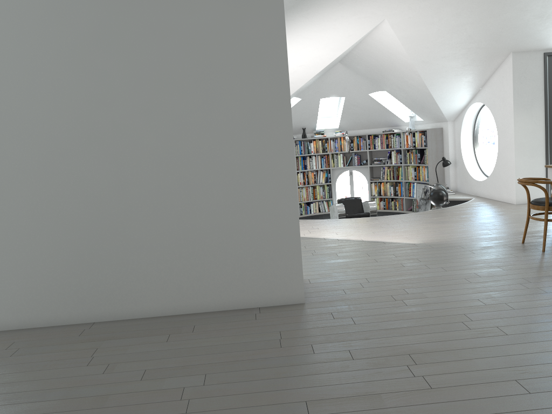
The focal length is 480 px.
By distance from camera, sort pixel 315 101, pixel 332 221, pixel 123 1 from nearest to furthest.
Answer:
pixel 123 1, pixel 332 221, pixel 315 101

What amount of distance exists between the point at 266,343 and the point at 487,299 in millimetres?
1724

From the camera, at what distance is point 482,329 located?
3070 millimetres

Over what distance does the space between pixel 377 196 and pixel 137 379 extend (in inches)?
379

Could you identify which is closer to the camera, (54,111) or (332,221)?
(54,111)

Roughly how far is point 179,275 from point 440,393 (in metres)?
2.12

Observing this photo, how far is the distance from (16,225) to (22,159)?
50 centimetres

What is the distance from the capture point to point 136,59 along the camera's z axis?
356 centimetres

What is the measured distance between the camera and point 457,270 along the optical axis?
438 cm

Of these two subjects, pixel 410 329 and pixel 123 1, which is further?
pixel 123 1

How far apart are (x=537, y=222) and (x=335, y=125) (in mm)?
6454

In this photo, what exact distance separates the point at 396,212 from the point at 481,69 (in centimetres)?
429

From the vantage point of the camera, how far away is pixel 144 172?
3.65 m

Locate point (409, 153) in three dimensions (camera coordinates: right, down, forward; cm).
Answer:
(307, -89, 1101)

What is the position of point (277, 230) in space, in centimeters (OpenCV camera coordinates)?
(1, 30, 375)

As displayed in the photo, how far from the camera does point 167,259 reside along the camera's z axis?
12.2 ft

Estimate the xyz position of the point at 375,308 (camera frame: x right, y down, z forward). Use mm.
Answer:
(745, 869, 3580)

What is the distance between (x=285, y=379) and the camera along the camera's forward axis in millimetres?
2604

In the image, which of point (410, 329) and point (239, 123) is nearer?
point (410, 329)

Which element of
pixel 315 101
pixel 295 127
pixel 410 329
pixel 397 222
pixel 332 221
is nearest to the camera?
pixel 410 329

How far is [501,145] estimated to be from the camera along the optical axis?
8.16 metres

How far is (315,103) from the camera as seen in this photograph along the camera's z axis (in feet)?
36.1

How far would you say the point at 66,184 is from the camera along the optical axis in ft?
11.9
